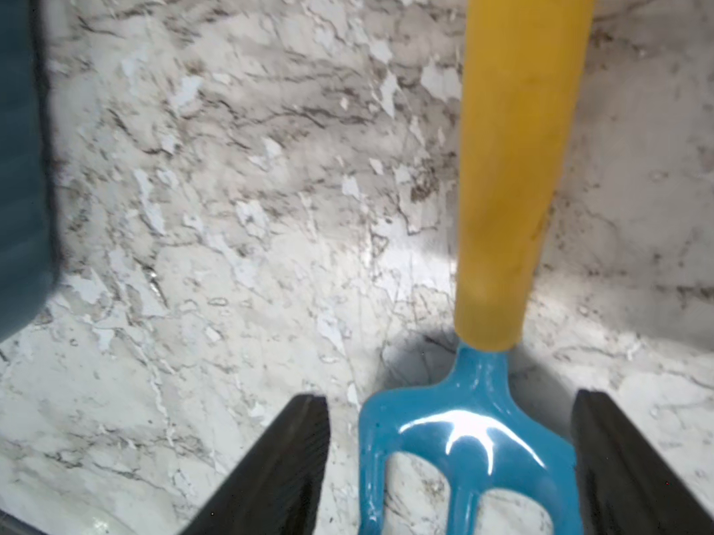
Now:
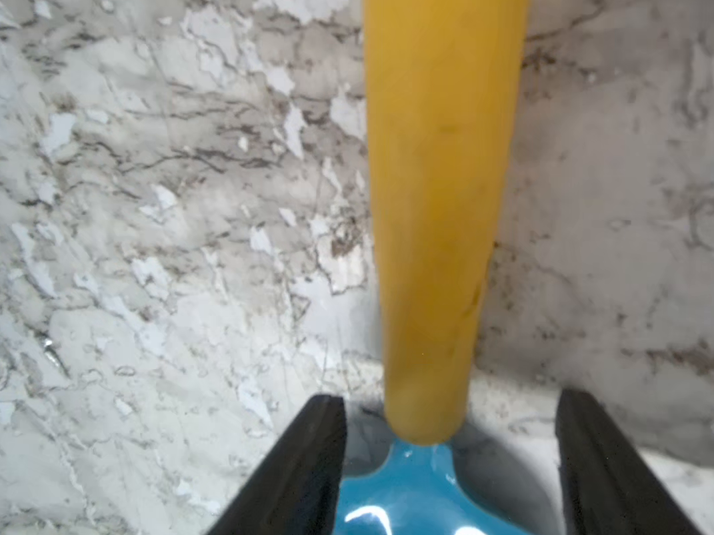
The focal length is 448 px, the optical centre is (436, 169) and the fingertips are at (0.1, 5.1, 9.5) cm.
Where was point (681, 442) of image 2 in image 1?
[704, 369]
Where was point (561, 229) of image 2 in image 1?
[610, 180]
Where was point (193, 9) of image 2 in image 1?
out of view
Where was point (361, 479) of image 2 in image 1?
[427, 389]
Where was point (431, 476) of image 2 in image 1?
[483, 397]
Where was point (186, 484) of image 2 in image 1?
[260, 407]
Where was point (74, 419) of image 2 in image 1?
[166, 345]
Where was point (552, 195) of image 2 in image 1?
[604, 151]
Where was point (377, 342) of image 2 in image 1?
[444, 278]
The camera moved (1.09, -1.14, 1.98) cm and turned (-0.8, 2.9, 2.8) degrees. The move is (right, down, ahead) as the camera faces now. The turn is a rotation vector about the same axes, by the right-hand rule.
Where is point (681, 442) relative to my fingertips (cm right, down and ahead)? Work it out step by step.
Match in image 1: (704, 369)
Lens distortion: small
Without the rotation = (704, 369) rotated by (0.8, -2.9, -2.8) degrees = (682, 344)
Disparity in y = 344 - 442 = -98 px
Pixels from centre = 344 - 169 = 175 px
Depth = (focal length × move down - pixels from centre × move ahead) / disparity = (448 × (-1.14) - 175 × 1.98) / (-98) = (-510.72 - 346.5) / (-98) = -857.22 / (-98) = 8.7 cm
Right of the camera ≈ 4.8 cm
Down from the camera ≈ 5.0 cm
From the fingertips = (right, down, depth) - fingertips = (4.8, 5.0, 8.7) - (0.1, 5.1, 9.5) = (4.7, -0.1, -0.8) cm
If I closed now, would that point be between the fingertips? maybe
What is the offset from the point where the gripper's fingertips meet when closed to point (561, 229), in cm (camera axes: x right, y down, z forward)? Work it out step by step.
Match in image 1: (610, 180)
Lens distortion: small
Without the rotation = (610, 180) rotated by (0.8, -2.9, -2.8) degrees = (585, 166)
Disparity in y = 166 - 229 = -63 px
Pixels from centre = 166 - 169 = -3 px
Depth = (focal length × move down - pixels from centre × move ahead) / disparity = (448 × (-1.14) - (-3) × 1.98) / (-63) = (-510.72 - (-5.94)) / (-63) = -504.78 / (-63) = 8.0 cm
Right of the camera = (x - centre x) × depth / focal length = (561 - 436) × 8.0 / 448 = 2.2 cm
Down from the camera = (y - centre y) × depth / focal length = (229 - 169) × 8.0 / 448 = 1.1 cm
From the fingertips = (right, down, depth) - fingertips = (2.2, 1.1, 8.0) - (0.1, 5.1, 9.5) = (2.1, -4.0, -1.5) cm
If I closed now, would that point be between the fingertips? no
